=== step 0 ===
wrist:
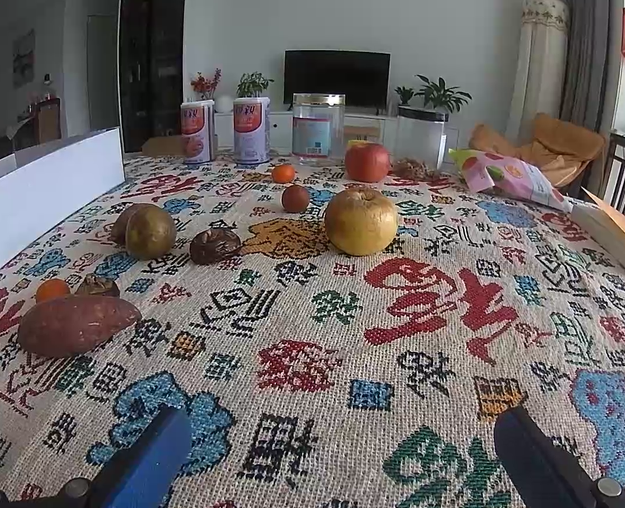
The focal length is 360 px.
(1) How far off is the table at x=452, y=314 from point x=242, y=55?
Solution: 330.4 cm
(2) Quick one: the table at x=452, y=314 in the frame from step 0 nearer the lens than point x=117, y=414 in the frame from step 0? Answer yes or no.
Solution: no
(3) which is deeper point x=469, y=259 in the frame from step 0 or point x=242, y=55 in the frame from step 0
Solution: point x=242, y=55 in the frame from step 0
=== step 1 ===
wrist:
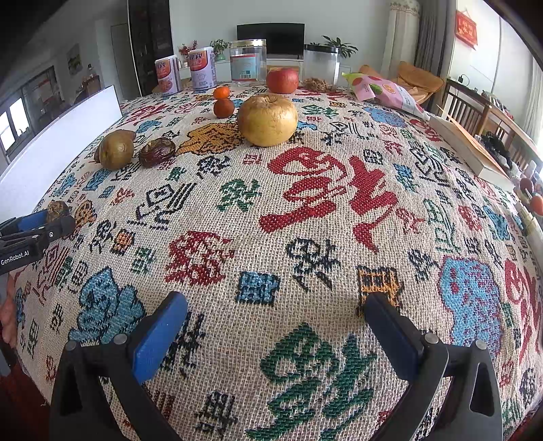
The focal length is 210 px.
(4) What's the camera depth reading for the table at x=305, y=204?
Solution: 16.1 cm
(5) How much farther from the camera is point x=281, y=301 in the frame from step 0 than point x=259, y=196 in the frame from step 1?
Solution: 8.9 cm
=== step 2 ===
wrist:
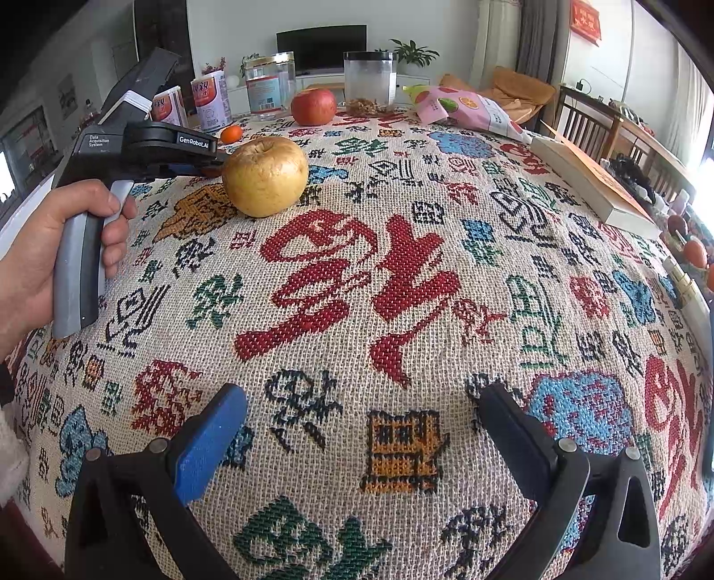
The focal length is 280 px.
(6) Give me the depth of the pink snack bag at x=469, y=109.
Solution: 31.3 cm
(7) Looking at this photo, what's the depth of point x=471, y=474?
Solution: 8.9 cm
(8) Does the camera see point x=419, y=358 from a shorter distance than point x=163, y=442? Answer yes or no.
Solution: no
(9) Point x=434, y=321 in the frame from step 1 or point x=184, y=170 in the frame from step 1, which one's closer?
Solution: point x=434, y=321 in the frame from step 1
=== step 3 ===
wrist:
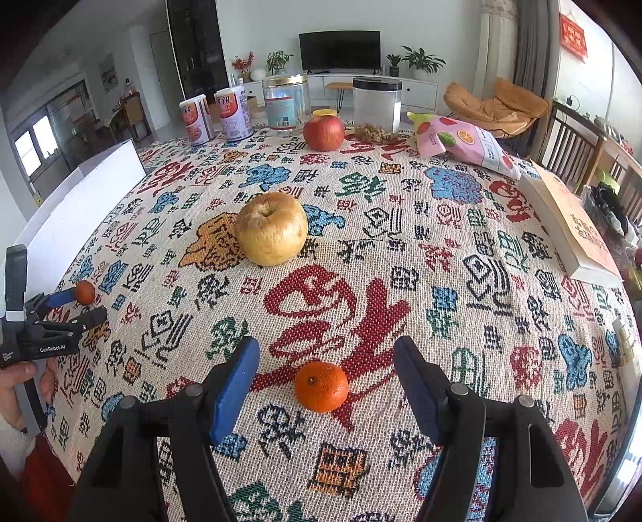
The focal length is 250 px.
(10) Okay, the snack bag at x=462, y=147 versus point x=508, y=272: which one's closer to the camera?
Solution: point x=508, y=272
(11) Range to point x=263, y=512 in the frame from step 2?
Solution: 8.1 cm
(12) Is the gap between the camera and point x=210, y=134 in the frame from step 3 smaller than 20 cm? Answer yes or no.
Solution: no
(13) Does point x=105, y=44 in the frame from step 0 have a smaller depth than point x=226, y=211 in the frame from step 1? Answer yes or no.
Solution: no
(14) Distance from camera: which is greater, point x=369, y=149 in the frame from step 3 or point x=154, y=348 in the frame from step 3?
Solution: point x=369, y=149 in the frame from step 3
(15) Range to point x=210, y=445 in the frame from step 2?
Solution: 7.3 cm
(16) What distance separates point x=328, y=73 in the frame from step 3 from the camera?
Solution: 207.3 cm
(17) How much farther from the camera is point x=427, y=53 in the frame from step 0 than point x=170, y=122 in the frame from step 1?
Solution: 226.1 cm
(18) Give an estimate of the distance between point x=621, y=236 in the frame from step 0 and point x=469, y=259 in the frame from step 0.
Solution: 26.0 cm
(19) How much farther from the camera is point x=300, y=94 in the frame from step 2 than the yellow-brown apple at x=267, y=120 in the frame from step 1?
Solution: 12.8 cm
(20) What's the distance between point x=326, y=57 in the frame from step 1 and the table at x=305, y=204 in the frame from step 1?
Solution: 40.4 cm
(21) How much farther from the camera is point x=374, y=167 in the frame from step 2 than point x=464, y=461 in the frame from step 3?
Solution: 19.5 cm
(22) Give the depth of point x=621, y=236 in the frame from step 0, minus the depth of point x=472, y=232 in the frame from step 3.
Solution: 10.2 cm
